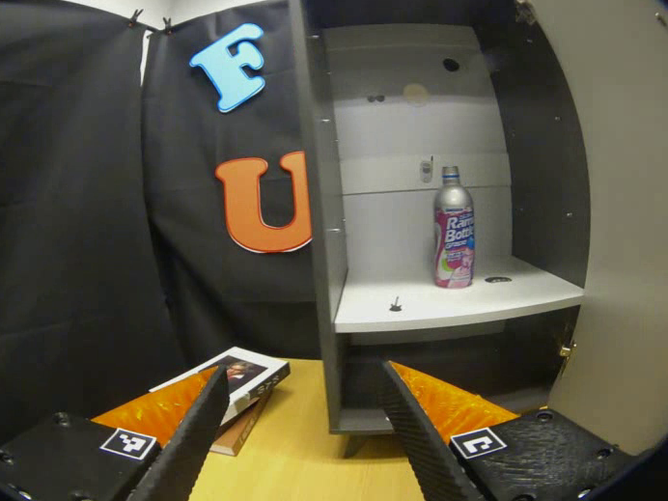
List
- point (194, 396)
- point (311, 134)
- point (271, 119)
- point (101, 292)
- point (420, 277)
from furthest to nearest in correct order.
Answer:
point (271, 119) > point (101, 292) > point (420, 277) > point (311, 134) > point (194, 396)

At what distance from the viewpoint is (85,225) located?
1.996ft

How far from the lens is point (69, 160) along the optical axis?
1.761 feet

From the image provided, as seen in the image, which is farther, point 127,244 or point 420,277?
point 127,244

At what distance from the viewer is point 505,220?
0.591 meters

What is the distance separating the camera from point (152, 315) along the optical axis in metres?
0.802

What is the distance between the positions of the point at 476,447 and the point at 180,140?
1.044 metres

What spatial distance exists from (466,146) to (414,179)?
0.467 ft

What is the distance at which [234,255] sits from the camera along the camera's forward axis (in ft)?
3.021

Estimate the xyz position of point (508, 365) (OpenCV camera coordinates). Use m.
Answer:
(0.335, 0.251, 0.485)

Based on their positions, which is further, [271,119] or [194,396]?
[271,119]

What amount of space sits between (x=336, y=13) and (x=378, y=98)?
0.787 ft

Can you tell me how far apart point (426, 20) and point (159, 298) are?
112.0cm

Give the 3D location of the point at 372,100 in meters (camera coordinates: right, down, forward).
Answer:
(0.084, -0.346, 0.562)

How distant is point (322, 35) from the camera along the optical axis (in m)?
0.501

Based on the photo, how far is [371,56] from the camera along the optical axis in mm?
535

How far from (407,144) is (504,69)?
0.936ft

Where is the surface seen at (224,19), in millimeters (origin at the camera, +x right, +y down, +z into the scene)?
(-368, -920, 740)

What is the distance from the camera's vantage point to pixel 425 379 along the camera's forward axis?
131 mm

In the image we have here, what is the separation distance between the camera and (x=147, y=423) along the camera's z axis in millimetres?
79

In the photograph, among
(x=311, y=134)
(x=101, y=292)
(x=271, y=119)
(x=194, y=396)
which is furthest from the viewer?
(x=271, y=119)

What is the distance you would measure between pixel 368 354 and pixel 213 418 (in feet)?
1.826

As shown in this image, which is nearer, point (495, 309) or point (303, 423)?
point (495, 309)
